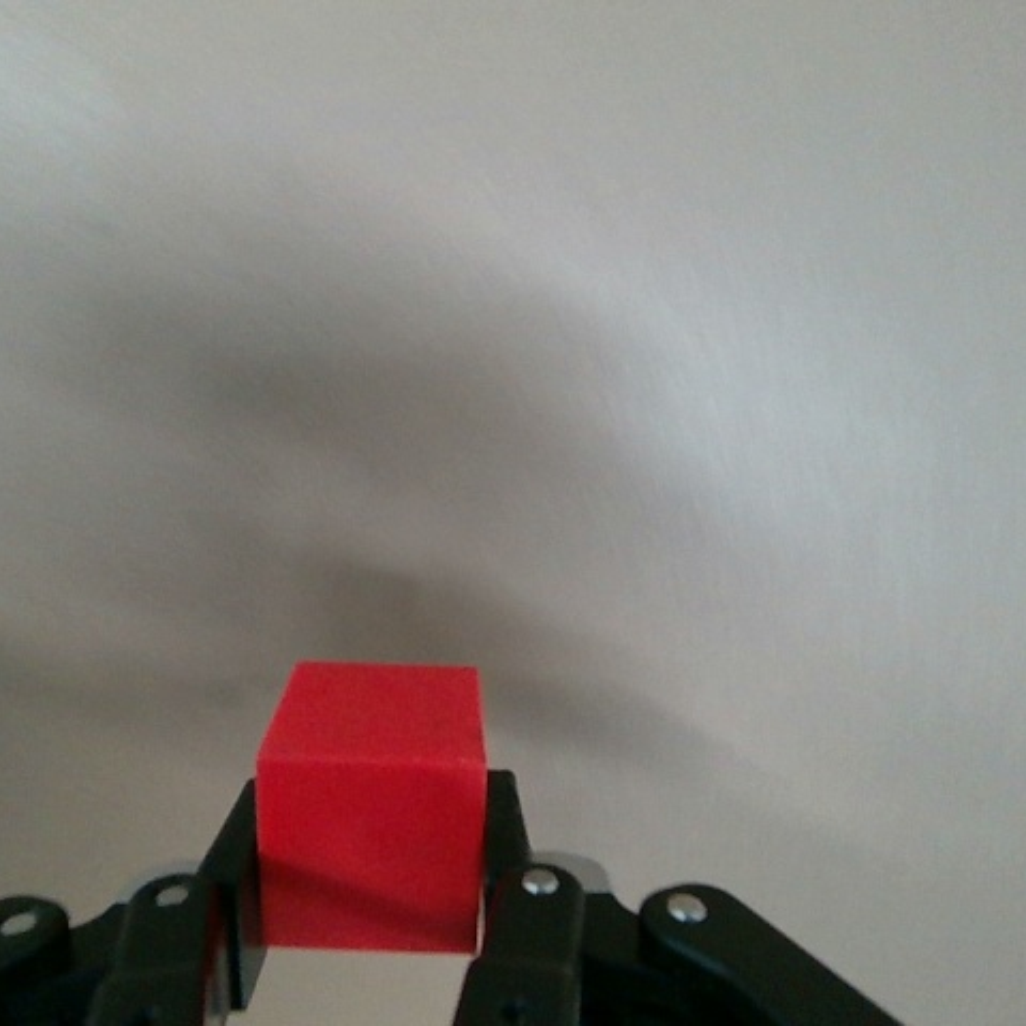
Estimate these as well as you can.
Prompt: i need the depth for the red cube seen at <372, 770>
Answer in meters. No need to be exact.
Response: 0.12 m from the camera.

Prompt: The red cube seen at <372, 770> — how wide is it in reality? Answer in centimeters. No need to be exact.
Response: Somewhere near 3 cm.

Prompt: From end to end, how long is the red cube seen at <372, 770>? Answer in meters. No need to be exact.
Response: Roughly 0.05 m at its longest.

